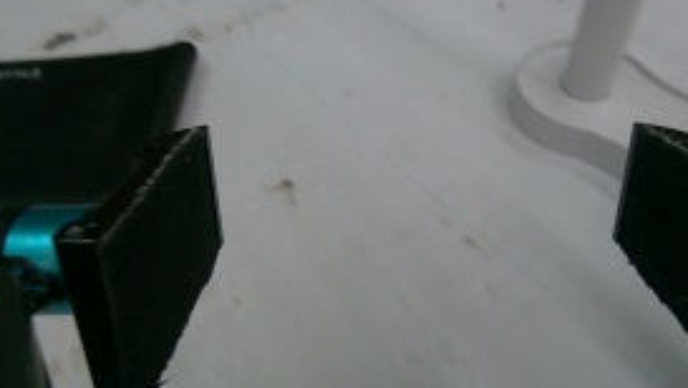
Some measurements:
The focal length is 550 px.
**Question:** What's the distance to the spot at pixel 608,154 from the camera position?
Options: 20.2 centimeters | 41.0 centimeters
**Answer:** 20.2 centimeters

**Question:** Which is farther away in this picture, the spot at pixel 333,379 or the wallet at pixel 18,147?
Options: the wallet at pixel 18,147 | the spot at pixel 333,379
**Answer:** the wallet at pixel 18,147

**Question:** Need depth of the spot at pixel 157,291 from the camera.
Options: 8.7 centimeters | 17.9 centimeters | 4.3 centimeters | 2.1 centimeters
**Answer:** 8.7 centimeters

